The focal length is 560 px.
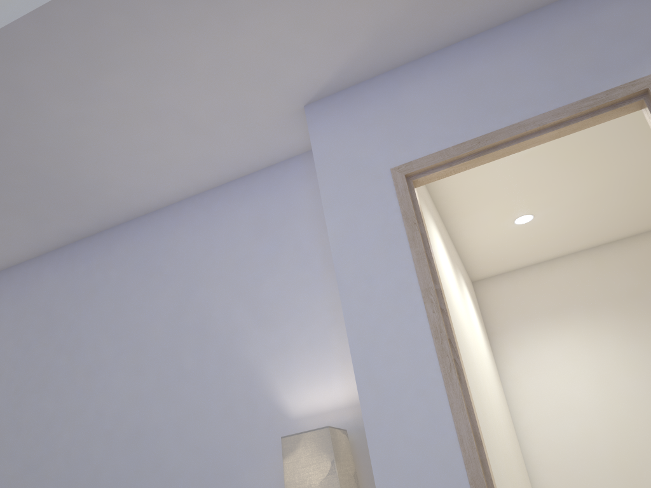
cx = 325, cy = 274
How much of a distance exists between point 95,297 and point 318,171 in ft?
4.70

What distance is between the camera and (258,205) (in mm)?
2703

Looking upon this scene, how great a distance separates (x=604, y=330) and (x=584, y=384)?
44 centimetres

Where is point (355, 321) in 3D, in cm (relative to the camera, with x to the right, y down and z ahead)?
(10, 17, 200)

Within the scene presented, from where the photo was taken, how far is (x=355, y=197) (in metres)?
2.16

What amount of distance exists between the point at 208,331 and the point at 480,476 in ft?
4.55

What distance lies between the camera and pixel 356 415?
2197 mm

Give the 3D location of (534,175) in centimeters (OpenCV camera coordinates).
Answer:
(122, -57, 327)

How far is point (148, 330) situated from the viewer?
2713 mm

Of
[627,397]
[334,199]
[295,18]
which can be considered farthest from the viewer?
[627,397]

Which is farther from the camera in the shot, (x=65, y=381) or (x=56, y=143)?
(x=65, y=381)

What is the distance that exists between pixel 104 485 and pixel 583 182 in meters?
3.12

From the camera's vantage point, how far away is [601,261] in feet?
14.5

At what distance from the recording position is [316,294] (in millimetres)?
2432

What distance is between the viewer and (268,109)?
238 cm

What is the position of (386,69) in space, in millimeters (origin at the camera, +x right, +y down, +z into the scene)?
(249, -830, 2282)

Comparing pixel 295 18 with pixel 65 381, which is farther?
pixel 65 381

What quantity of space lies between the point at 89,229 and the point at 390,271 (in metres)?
1.81

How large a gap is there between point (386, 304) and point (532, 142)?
0.78m

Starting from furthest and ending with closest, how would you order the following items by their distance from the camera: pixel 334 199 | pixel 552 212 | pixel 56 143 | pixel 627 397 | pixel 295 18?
pixel 627 397, pixel 552 212, pixel 56 143, pixel 334 199, pixel 295 18

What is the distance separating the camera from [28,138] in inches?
90.8

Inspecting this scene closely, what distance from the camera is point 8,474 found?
2.75 m

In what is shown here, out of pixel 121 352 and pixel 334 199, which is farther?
pixel 121 352
